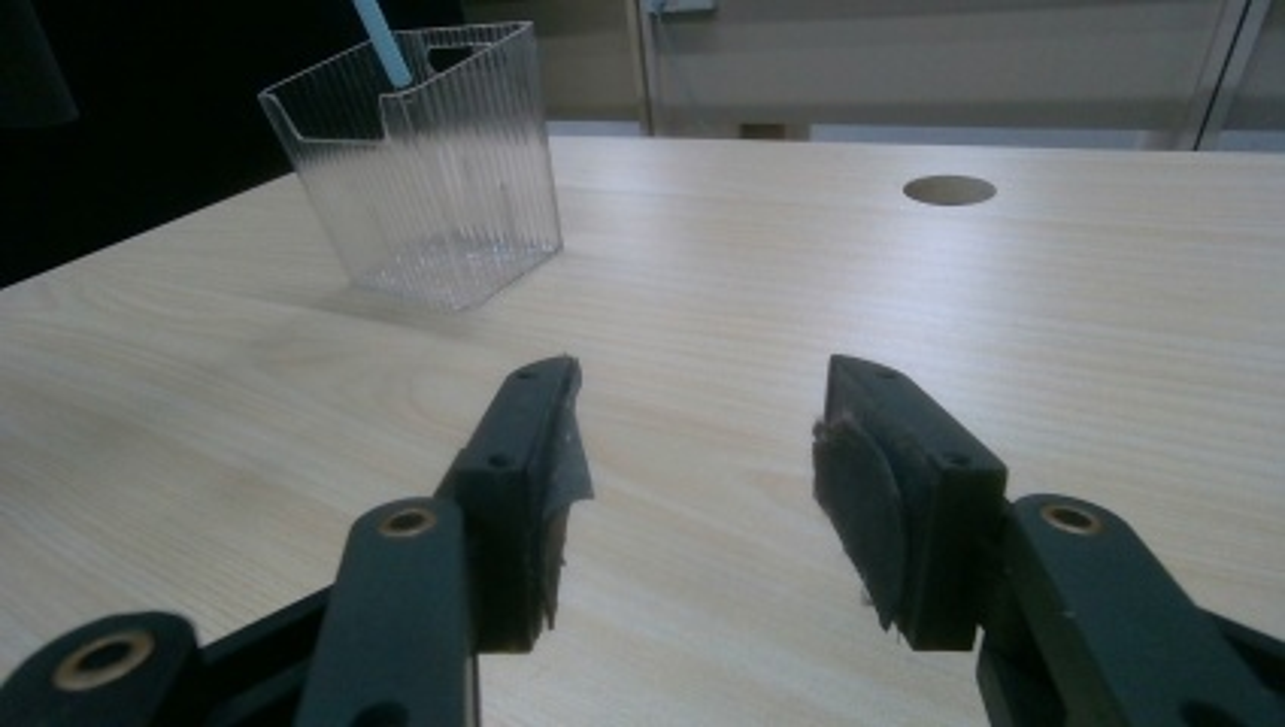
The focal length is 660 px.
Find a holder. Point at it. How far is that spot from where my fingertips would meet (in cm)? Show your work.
Where the fingertips would meet: at (692, 414), depth ≈ 11.2 cm
Holder: at (425, 168), depth ≈ 28.0 cm
Ahead = object depth - fingertip depth = 28.0 - 11.2 = 16.8 cm
Right of the fingertips ≈ -10.0 cm
Down from the fingertips ≈ -9.3 cm
Distance = √(ahead² + right² + down²) = √(16.8² + (-10.0)² + (-9.3)²) = 21.7 cm
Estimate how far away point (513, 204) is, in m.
0.327
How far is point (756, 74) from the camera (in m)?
1.447
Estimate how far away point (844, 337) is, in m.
0.267
